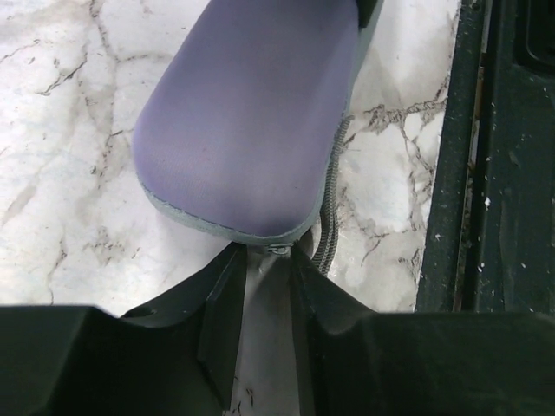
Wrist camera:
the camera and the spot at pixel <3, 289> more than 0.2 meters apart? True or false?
False.
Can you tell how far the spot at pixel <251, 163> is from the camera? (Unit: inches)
4.3 inches.
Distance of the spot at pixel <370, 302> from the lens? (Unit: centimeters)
15.6 centimeters.
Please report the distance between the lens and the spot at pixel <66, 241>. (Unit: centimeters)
14.3 centimeters.
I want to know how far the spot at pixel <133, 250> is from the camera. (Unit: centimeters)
14.7 centimeters.
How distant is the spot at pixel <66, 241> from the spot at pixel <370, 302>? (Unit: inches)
5.4 inches.
